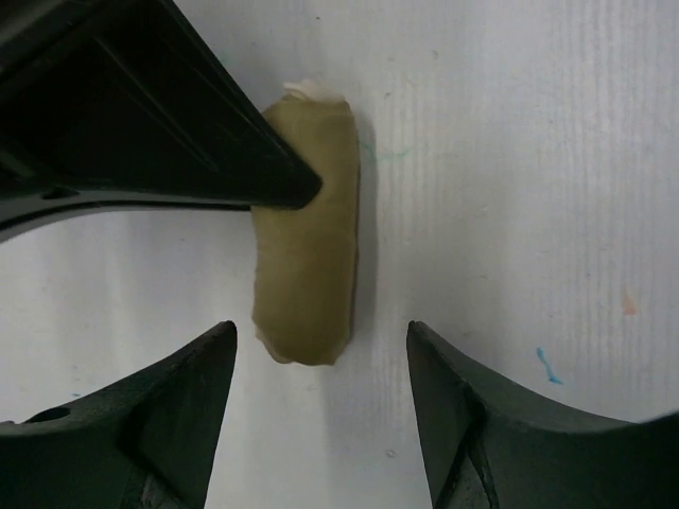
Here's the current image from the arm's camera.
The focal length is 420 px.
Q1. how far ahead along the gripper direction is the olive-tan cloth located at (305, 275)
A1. The olive-tan cloth located at (305, 275): 1.8 centimeters.

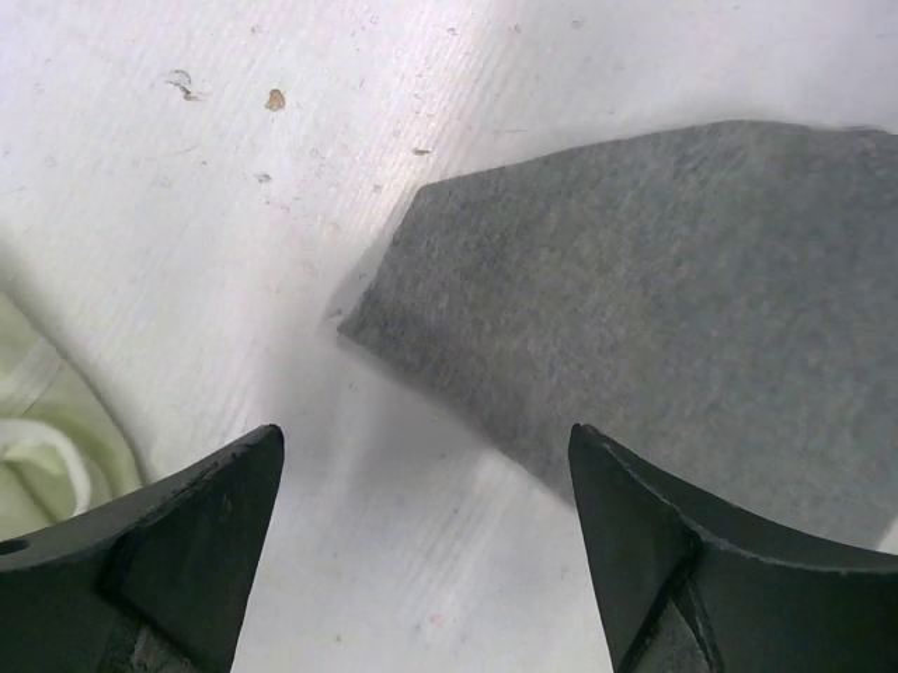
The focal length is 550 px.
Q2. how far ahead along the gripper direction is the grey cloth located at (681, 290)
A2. The grey cloth located at (681, 290): 5.6 centimeters.

